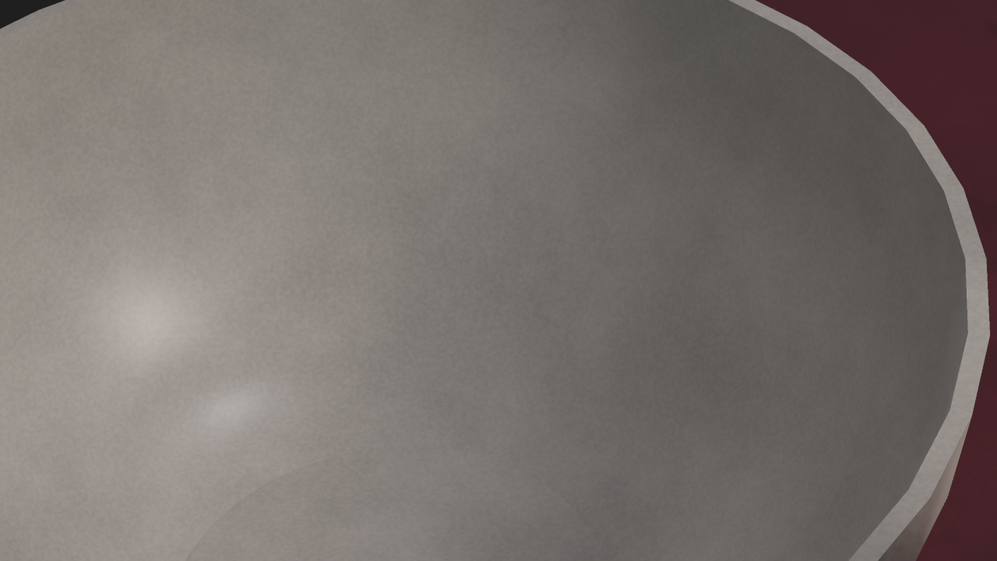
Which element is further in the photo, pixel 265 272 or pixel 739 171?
pixel 265 272

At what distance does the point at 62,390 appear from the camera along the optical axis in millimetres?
387

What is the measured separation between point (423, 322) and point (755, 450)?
73 mm

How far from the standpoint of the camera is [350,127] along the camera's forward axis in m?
0.41

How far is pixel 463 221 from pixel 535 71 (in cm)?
3.2

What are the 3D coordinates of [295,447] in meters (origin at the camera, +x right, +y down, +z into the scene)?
(-0.037, 0.031, 0.397)

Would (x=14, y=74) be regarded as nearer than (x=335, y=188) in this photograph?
Yes

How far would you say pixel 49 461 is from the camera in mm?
380

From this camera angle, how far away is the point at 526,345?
40.1cm

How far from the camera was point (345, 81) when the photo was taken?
402 mm

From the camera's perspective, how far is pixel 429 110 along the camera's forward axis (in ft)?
1.32

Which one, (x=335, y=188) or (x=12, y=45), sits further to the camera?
(x=335, y=188)

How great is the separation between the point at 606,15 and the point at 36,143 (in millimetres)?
105

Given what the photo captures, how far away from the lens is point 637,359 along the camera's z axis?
391 mm

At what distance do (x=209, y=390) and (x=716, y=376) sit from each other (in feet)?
0.31

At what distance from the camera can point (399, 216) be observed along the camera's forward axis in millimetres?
408

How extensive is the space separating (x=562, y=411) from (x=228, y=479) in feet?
0.20

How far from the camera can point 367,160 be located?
0.41 meters

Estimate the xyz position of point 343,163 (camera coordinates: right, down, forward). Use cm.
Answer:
(-2.9, -2.2, 40.7)

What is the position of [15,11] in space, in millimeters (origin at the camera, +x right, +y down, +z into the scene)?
(-203, -113, 905)

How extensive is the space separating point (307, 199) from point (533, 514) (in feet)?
0.25
